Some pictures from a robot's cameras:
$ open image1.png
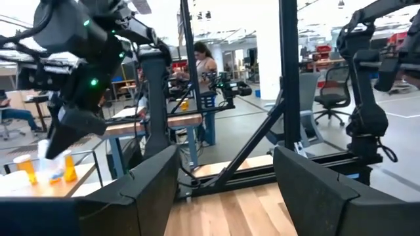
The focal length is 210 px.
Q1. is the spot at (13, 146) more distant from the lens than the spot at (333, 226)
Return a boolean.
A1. true

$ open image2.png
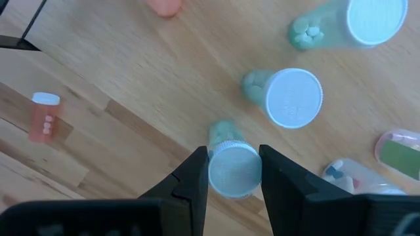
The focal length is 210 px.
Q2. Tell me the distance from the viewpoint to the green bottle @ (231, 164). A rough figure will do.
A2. 0.1 m, roughly.

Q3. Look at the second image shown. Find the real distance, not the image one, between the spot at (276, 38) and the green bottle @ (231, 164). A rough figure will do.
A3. About 0.1 m, straight-line.

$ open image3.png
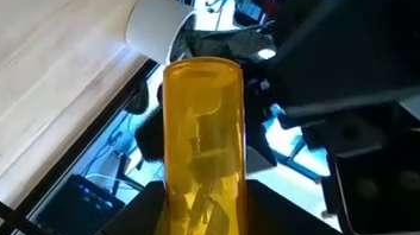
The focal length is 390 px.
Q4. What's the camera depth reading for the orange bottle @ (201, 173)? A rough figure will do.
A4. Its depth is about 0.1 m.

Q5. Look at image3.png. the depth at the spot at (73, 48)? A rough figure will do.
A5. About 0.4 m from the camera.

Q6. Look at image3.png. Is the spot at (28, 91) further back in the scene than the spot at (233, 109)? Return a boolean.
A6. true

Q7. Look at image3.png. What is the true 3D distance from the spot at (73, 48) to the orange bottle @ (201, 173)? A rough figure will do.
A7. It's about 0.4 m.

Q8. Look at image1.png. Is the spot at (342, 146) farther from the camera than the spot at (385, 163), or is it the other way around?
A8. The farther one is the spot at (342, 146).

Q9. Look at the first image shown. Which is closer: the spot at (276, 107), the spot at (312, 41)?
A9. The spot at (276, 107), it seems.

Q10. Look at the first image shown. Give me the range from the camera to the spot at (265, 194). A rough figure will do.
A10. That's 0.6 m.

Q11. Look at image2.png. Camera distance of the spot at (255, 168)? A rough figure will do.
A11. Around 0.1 m.

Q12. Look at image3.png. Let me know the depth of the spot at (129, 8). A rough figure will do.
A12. Roughly 0.5 m from the viewpoint.

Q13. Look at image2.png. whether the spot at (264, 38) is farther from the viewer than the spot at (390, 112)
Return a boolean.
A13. false

